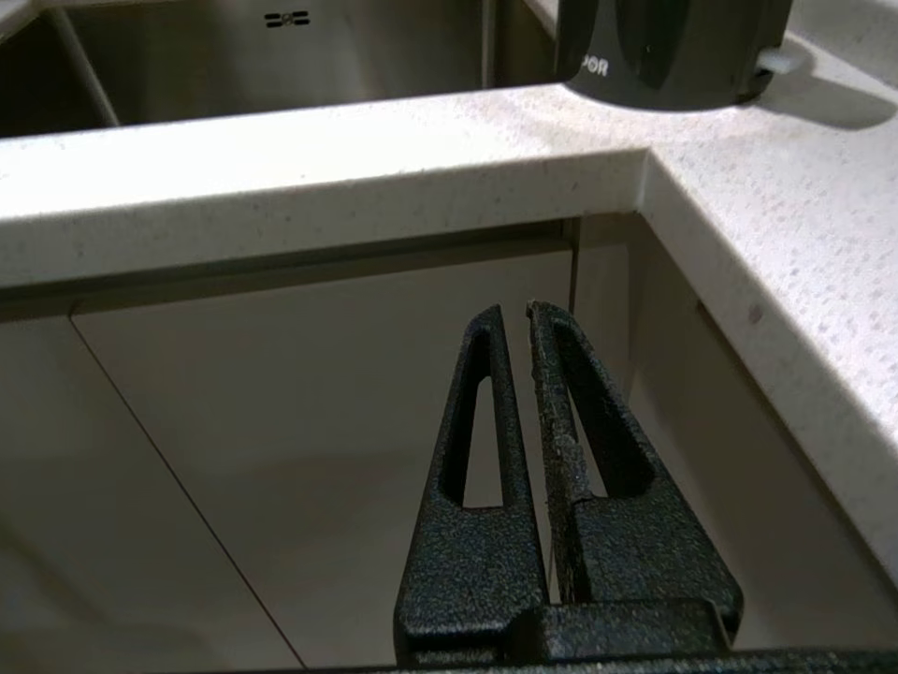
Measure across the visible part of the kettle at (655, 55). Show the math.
Actual size: about 13.4 cm
Endpoints: (557, 55), (777, 55)
Size in pixels = 777 - 557 = 220 px
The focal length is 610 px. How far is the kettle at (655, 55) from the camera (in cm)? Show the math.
Distance = focal length * actual size / size in pixels = 610 * 13.4 / 220 = 37.2 cm
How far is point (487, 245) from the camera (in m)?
0.387
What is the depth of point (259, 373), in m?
0.414
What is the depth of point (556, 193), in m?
0.348
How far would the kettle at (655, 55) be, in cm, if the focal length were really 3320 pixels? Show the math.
Distance = focal length * actual size / size in pixels = 3320 * 13.4 / 220 = 202.2 cm
